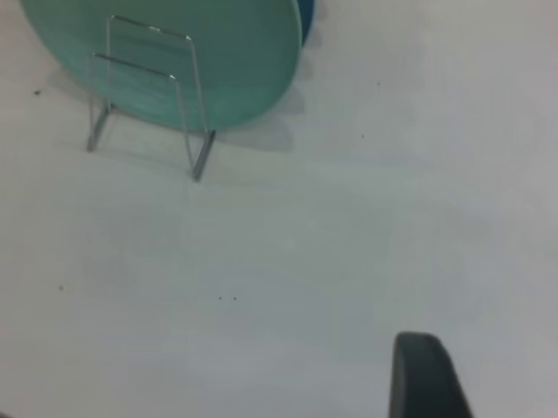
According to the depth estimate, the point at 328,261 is 47.2 centimeters from the camera.
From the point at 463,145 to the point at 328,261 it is 15.7 centimeters.
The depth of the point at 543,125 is 55.9 centimeters.
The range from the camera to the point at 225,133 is 52.3 centimeters.
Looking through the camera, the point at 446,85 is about 57.2 centimeters away.
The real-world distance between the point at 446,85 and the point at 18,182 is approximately 35.2 centimeters.
